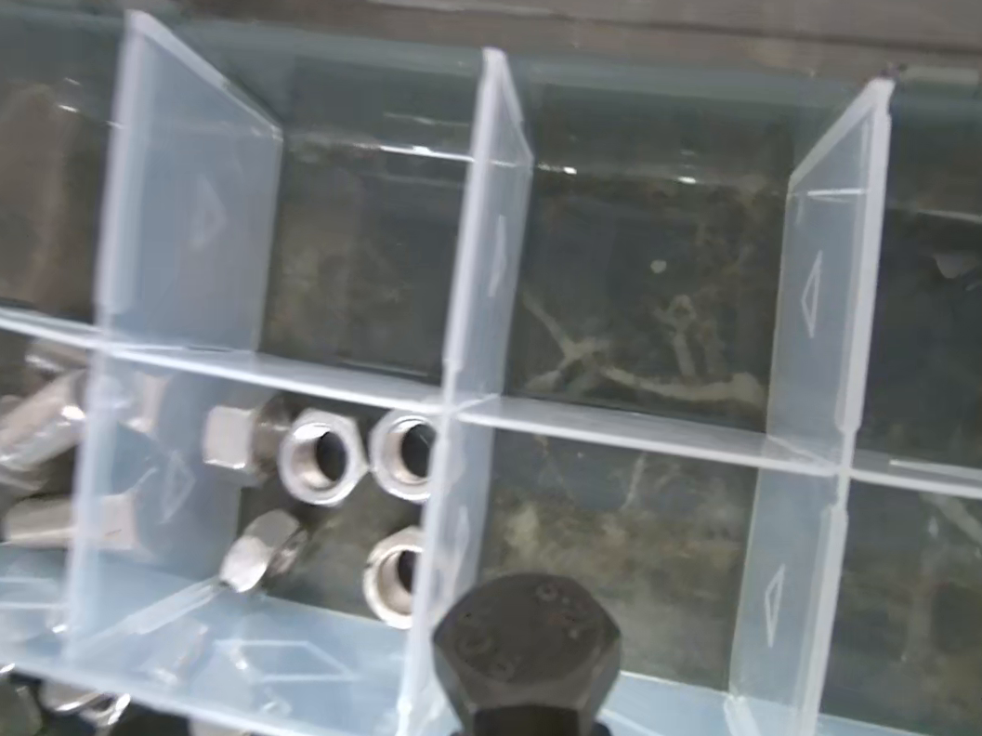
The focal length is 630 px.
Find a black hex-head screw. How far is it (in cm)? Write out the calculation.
Location: (528, 645)
Edges: (465, 733), (613, 681)
Size in pixels = √((613 - 465)² + (733 - 681)²) = 157 px
True size ≈ 1.9 cm
Distance from the camera = focal length · true size / size in pixels = 630 · 1.9 / 157 = 7.6 cm
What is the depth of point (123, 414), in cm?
13.2
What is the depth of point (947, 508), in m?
0.16
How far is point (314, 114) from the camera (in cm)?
16.8
